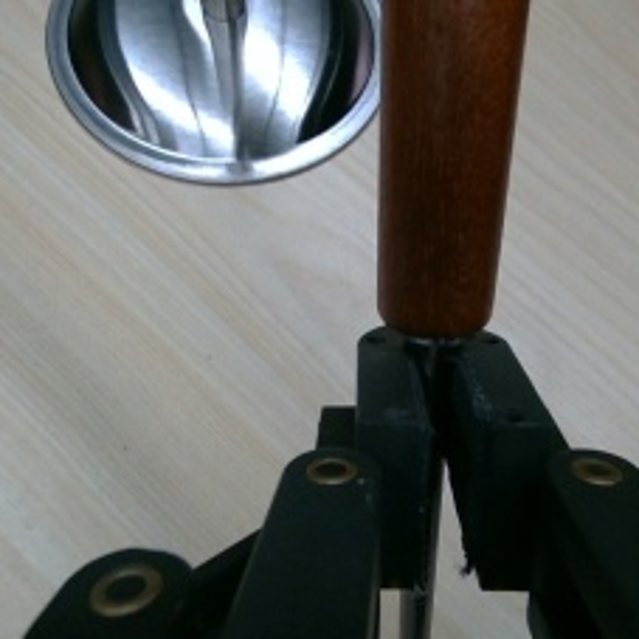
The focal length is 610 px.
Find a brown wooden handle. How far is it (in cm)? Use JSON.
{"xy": [451, 38], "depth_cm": 7.1}
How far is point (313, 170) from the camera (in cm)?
25.7
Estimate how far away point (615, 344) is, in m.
0.252
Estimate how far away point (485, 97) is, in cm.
7.5
